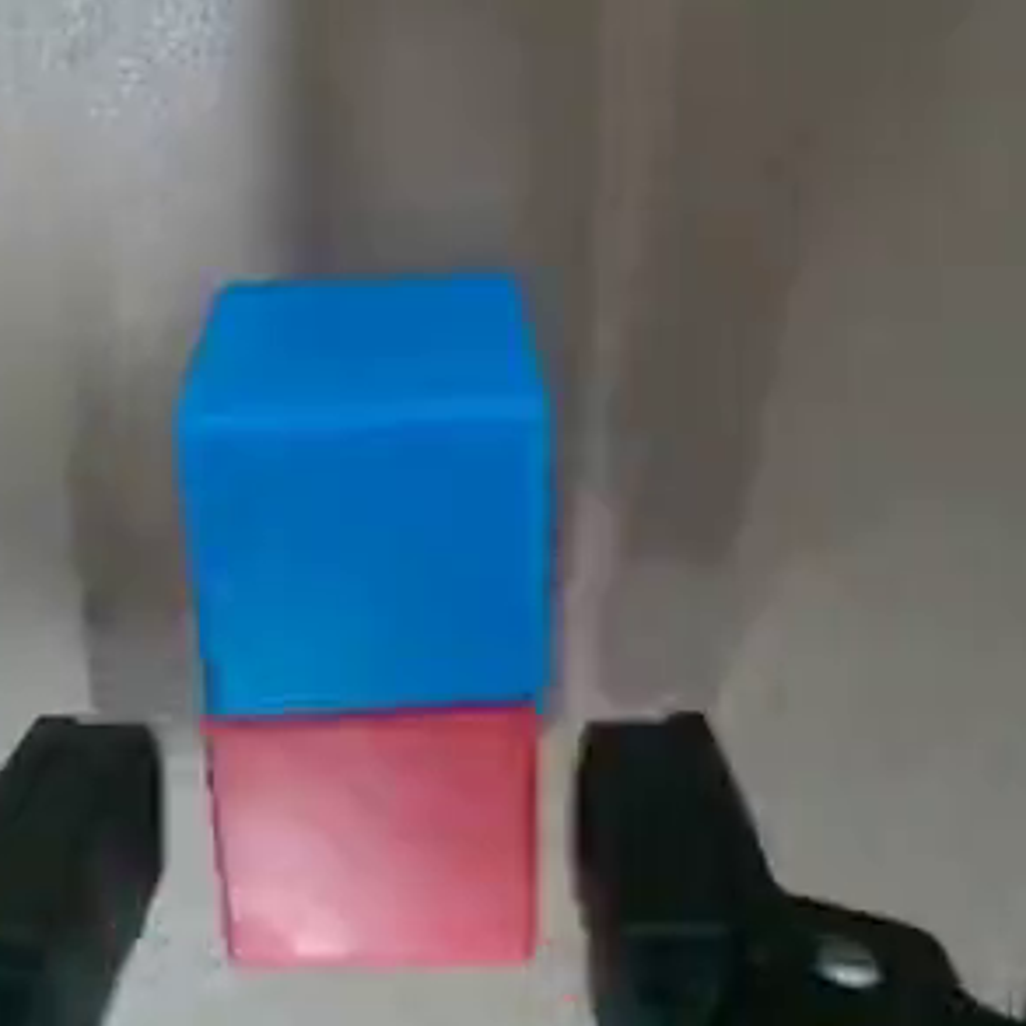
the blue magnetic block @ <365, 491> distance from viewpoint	12.3 centimetres.
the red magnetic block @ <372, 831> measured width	3.2 centimetres.
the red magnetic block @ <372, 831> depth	13.5 centimetres.
